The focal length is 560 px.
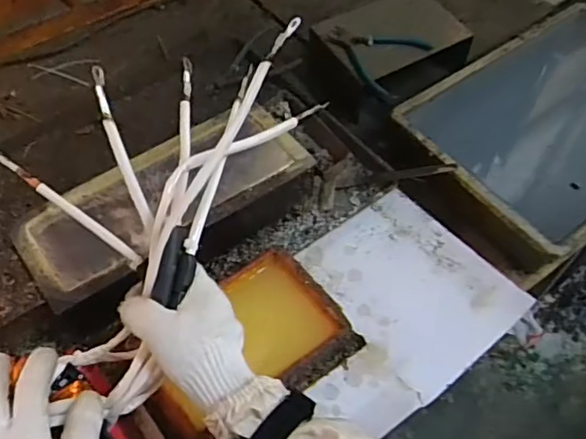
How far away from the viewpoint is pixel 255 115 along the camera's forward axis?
74.0 centimetres

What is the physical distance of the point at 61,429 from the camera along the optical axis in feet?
1.370

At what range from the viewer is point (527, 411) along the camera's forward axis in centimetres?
152.9

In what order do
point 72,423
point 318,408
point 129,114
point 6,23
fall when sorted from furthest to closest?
1. point 6,23
2. point 129,114
3. point 318,408
4. point 72,423

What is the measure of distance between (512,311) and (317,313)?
248 mm

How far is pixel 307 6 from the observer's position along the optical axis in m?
1.060

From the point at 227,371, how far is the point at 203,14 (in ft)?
2.634

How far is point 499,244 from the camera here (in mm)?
751

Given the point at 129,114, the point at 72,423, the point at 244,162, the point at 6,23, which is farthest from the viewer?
the point at 6,23

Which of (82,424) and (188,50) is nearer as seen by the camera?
(82,424)

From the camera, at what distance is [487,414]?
156.7cm

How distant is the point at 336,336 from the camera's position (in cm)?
58.2

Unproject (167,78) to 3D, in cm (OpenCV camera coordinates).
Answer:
(-20.3, -22.9, 92.5)

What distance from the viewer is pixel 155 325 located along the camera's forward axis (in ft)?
1.388

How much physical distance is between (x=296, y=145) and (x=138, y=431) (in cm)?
37.8

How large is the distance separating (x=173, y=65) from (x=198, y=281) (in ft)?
1.954

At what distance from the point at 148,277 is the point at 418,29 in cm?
62.0

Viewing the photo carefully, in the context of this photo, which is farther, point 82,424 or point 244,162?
point 244,162

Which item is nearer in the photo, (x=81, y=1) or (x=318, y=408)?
(x=318, y=408)

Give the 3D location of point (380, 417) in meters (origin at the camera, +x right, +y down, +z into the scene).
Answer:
(0.093, 0.211, 0.589)

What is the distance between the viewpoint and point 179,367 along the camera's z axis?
41.2cm

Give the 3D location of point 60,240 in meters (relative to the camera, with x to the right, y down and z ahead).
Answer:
(-0.265, 0.025, 0.642)

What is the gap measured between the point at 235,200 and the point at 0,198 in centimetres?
34.7
